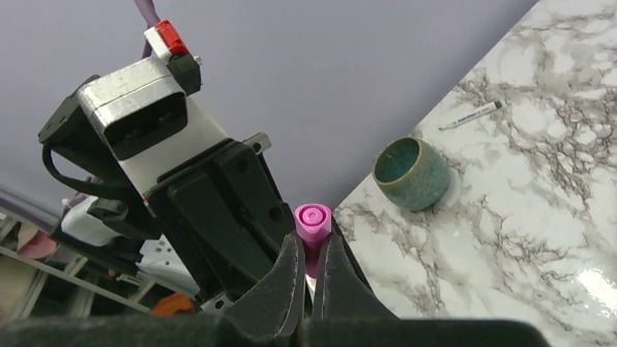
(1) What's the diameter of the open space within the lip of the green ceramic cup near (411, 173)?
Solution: Approximately 3 inches
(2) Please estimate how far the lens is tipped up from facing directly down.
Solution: Approximately 63 deg
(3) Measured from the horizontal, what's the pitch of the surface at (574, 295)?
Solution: Approximately 0 deg
